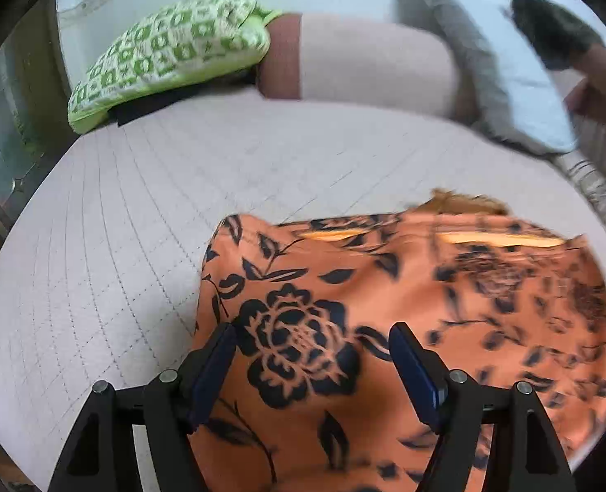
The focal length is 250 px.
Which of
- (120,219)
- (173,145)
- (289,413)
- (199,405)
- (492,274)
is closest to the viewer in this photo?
(199,405)

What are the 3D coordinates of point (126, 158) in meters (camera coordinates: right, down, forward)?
(-0.314, -0.160, 0.351)

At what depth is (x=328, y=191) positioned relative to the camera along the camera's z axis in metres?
0.278

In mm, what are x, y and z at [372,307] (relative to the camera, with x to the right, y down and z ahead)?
(41, 36, 143)

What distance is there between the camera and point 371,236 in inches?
7.22

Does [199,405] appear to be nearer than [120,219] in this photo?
Yes

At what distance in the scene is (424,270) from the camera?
0.532 feet

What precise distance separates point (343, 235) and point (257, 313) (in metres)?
0.089

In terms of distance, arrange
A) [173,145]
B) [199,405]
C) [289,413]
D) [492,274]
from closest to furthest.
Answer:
[199,405] < [289,413] < [492,274] < [173,145]

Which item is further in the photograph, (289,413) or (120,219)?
(120,219)

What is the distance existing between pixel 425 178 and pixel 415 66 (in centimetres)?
29.4

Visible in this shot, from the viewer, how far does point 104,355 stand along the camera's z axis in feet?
0.512

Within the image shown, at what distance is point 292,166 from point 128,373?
286 mm

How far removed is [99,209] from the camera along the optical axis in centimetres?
27.3

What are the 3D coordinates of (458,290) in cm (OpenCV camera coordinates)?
(11.2, 3.1, 15.6)

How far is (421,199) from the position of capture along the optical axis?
0.905 feet

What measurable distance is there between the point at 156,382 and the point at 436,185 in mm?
345

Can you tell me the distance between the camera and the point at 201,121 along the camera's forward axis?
408 millimetres

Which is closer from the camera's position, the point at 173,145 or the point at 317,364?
the point at 317,364

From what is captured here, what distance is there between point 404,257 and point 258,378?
120 mm

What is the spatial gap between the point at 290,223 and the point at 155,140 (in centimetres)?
36.1

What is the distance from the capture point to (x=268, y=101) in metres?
0.449

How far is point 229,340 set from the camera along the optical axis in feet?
0.336
